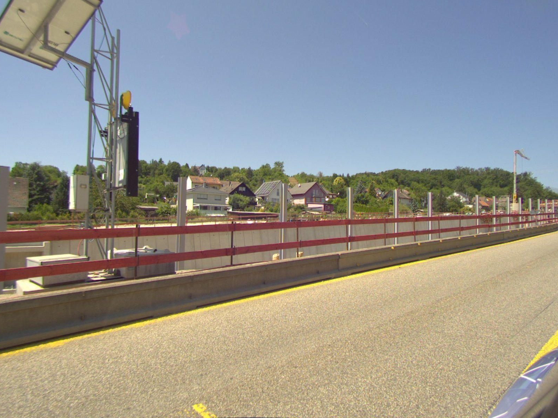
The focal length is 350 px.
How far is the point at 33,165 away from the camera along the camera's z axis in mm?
63899

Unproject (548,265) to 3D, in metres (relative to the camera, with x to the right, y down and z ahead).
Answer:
(6.75, 1.38, 9.27)

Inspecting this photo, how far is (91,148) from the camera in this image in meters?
6.25

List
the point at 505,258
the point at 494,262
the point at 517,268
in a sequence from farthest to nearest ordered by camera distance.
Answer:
the point at 505,258, the point at 494,262, the point at 517,268

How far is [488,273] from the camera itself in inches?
318

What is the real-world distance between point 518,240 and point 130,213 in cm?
5103

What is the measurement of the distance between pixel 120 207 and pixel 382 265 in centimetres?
5797

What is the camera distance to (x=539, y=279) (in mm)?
7632

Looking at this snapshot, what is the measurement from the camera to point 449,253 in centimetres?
1162

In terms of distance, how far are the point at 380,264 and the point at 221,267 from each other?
3092cm

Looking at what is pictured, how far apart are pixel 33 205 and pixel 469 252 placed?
2809 inches

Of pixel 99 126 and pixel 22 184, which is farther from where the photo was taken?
pixel 22 184

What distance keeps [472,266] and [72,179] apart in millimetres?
9249

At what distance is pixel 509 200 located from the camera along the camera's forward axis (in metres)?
39.6

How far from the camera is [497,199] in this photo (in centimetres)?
3627

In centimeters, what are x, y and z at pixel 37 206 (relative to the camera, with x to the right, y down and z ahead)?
(-3787, -34, 5157)

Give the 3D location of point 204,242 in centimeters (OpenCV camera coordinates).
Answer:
(-809, 357, 3702)

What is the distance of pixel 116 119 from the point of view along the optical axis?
6.44 metres

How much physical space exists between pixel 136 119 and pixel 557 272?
31.6ft

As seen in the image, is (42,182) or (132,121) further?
(42,182)

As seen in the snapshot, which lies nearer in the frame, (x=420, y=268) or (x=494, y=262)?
(x=420, y=268)

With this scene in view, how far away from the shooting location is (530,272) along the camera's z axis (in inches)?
331

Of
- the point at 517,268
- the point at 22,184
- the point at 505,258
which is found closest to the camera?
the point at 517,268
